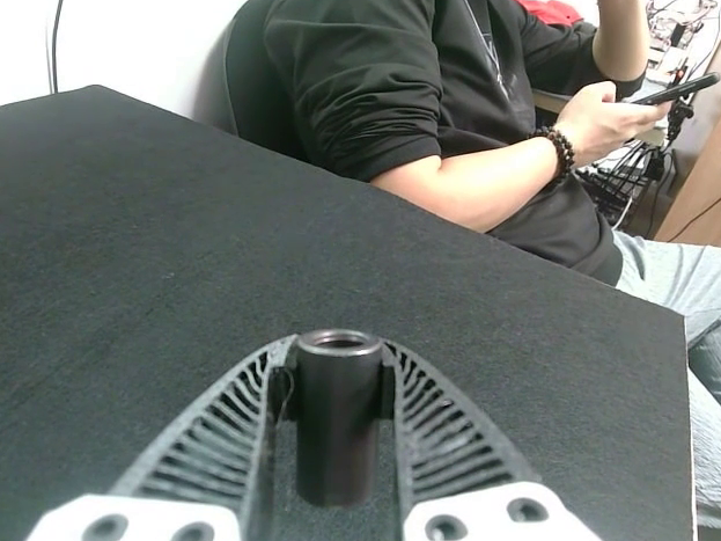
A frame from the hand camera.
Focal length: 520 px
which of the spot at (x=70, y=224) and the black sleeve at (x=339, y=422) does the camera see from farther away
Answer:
The spot at (x=70, y=224).
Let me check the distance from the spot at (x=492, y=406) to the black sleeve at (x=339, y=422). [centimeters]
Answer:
About 17.0 cm.
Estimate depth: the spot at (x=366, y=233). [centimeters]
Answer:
About 38.5 cm.
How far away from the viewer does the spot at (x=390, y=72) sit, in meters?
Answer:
About 0.482 m.
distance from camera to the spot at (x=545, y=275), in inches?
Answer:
About 14.5 in.
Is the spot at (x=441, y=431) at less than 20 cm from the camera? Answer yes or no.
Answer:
Yes.
